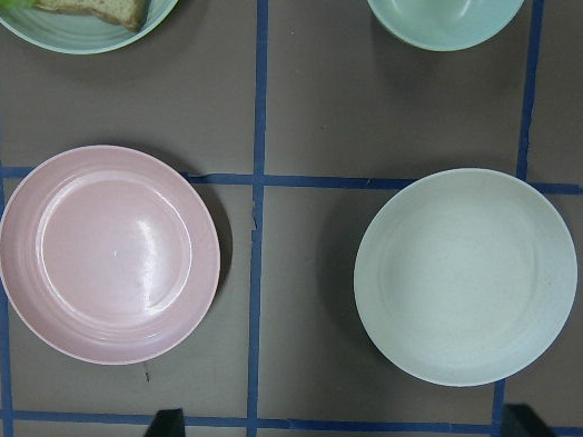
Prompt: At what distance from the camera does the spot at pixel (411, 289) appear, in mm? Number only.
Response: 485

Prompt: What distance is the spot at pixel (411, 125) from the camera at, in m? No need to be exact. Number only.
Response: 0.47

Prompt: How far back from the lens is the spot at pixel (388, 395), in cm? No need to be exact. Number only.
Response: 50

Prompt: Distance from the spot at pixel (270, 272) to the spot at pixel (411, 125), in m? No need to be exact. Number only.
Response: 0.19

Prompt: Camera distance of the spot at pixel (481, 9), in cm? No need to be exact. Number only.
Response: 44

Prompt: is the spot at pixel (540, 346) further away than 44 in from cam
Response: No.

